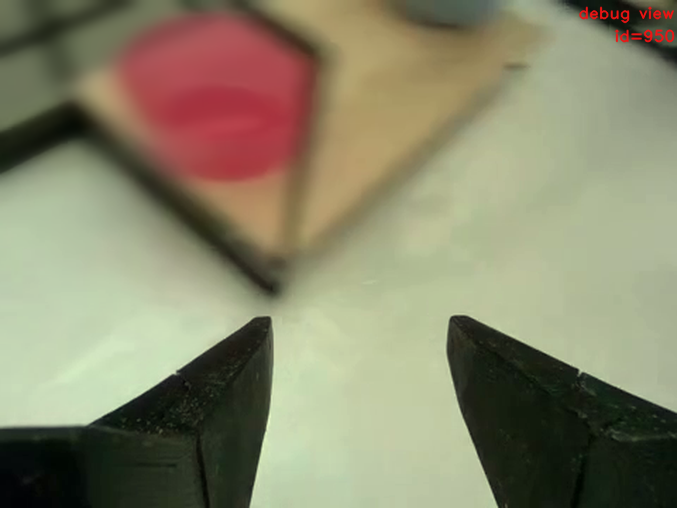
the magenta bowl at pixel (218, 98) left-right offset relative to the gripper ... left by 8.3 cm
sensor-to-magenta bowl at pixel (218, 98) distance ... 31.9 cm
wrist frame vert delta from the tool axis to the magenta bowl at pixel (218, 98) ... up by 5.2 cm
